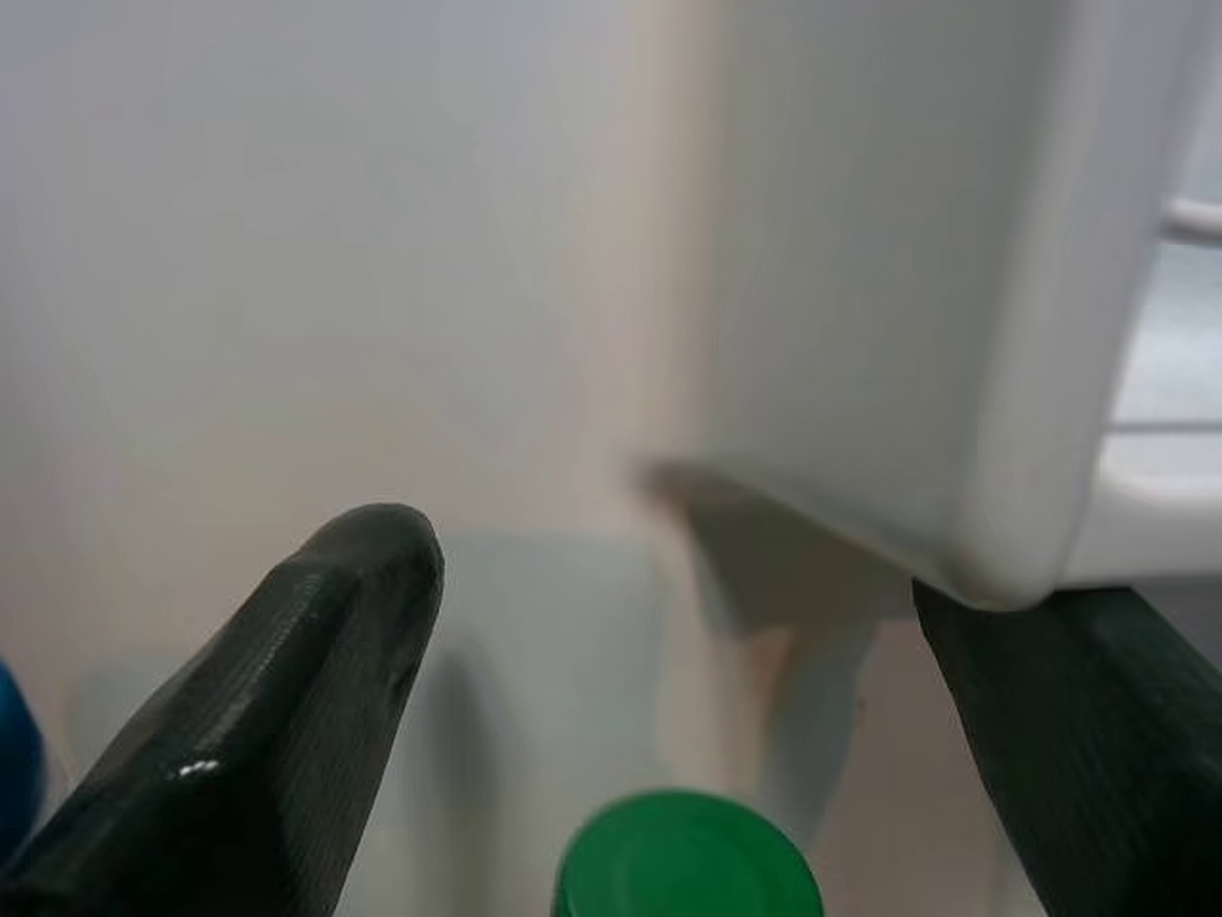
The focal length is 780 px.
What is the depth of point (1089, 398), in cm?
6.0
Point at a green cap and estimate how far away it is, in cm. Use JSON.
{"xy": [686, 858], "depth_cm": 8.8}
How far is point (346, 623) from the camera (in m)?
0.070
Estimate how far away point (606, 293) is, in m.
0.116
